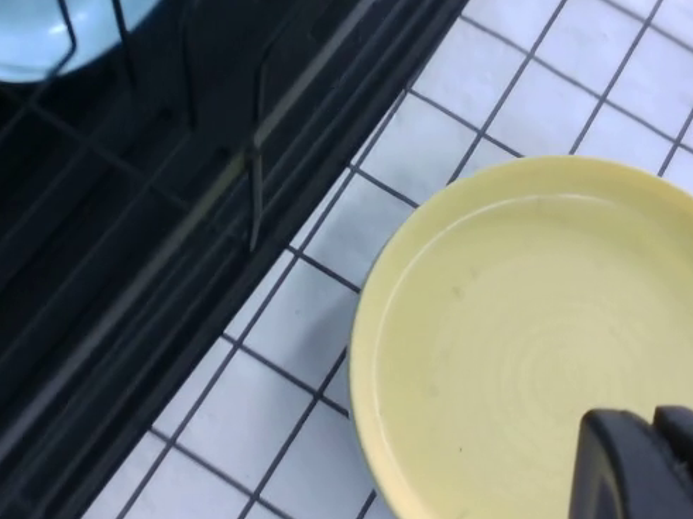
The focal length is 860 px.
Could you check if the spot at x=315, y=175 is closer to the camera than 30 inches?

yes

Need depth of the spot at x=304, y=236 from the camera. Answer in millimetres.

about 365 millimetres

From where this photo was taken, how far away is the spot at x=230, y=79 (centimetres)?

about 37.5 centimetres

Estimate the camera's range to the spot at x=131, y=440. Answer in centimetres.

about 33.3 centimetres

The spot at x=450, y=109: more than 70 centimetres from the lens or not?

no

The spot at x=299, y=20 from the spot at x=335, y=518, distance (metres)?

about 0.215 metres

